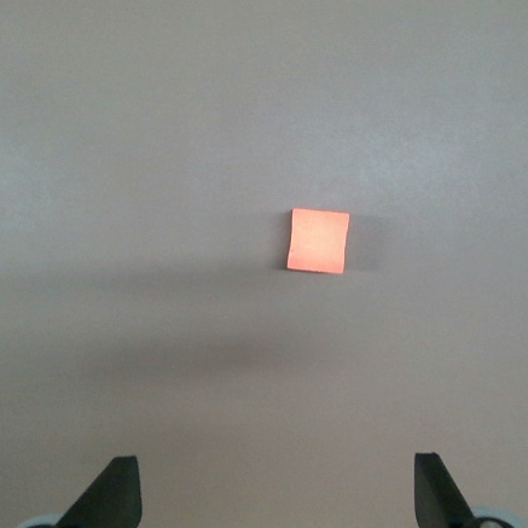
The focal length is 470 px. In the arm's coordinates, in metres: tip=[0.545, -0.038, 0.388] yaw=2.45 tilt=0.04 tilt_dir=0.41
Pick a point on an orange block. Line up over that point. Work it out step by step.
Orange block: pixel (318, 242)
Spot straight below the gripper: (302, 291)
Error right in the image ≈ 0.018 m
Error up in the image ≈ 0.059 m
Image right, in the arm's axes = (cos(yaw), sin(yaw)) = (cos(2.45), sin(2.45)) = (-0.770, 0.638)
Image up, in the arm's axes = (-sin(yaw), cos(yaw)) = (-0.638, -0.770)
Move = error right * image right + error up * image up = 0.018 * (-0.770, 0.638) + 0.059 * (-0.638, -0.770) = (-0.052, -0.034) m
Goal = tip + move = (0.545, -0.038) + (-0.052, -0.034) = (0.493, -0.072) m
Length of the move = sqrt((-0.052)^2 + (-0.034)^2) = 0.062 m
Lined up before moving (within 0.02 m)? 0.062 >= 0.02, so no
